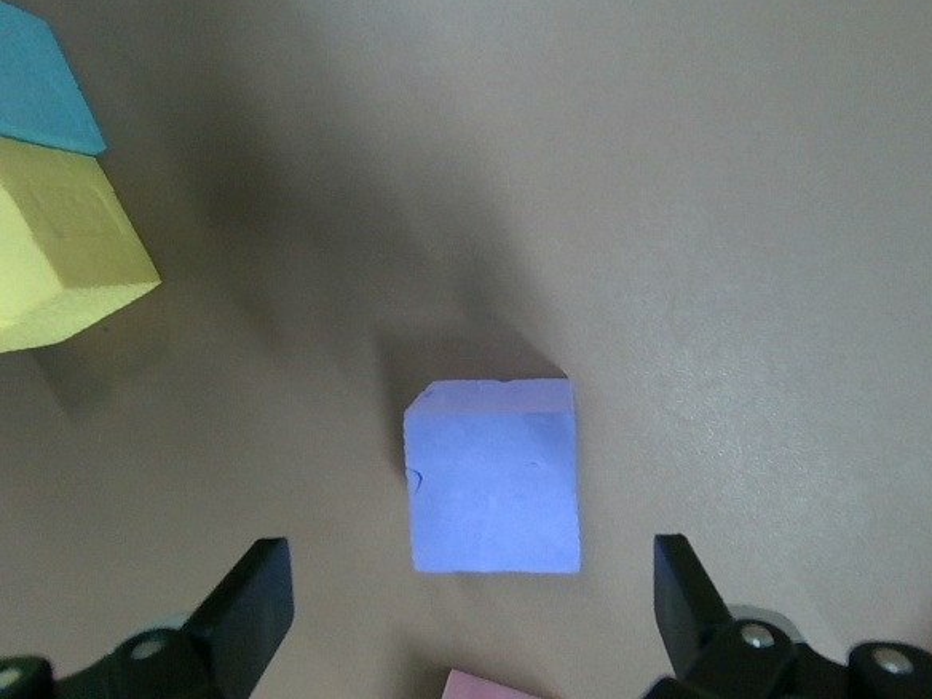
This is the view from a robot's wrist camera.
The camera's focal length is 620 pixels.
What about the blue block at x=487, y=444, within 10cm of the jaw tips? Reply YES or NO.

YES

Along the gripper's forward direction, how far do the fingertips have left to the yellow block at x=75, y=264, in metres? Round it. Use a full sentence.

The approach depth from the fingertips to the yellow block at x=75, y=264 is about 0.08m.

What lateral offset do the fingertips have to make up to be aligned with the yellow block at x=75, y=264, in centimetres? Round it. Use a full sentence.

The left/right gap between the gripper fingers and the yellow block at x=75, y=264 measures 15cm left.

